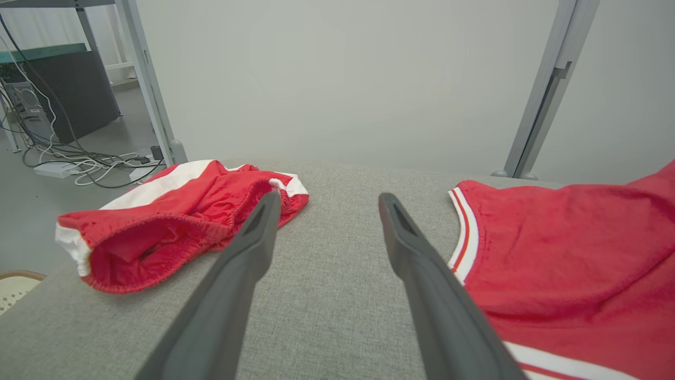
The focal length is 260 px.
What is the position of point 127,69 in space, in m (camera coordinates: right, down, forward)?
(-2.158, -1.170, 2.549)

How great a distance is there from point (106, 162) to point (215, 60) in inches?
39.48

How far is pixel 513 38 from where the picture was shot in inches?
20.18

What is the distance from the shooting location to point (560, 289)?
0.181 m

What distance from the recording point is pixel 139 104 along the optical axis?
2.162 m

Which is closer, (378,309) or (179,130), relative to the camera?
(378,309)

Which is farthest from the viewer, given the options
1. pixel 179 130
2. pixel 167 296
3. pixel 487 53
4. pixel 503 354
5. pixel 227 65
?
pixel 179 130

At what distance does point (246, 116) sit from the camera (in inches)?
29.35

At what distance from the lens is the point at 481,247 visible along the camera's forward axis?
0.764ft

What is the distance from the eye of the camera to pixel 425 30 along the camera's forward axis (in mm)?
541

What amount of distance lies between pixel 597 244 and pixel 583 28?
52.1 cm

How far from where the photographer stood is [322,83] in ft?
2.121

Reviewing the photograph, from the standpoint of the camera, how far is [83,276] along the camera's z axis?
0.550ft

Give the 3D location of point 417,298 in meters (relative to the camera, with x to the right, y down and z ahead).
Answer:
(0.021, 0.031, 0.068)

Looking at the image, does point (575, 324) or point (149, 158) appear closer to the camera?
point (575, 324)

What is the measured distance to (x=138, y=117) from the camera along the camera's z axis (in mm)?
1839

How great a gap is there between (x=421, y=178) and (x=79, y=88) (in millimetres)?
2072

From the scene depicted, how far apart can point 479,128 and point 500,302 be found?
537mm

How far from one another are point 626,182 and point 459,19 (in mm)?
575

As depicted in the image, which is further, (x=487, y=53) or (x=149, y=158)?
(x=149, y=158)

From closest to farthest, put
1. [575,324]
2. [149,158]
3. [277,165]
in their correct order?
[575,324] < [277,165] < [149,158]

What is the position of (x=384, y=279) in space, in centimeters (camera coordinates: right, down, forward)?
(3.9, 8.0, 21.3)

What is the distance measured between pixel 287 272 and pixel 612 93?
74.6cm
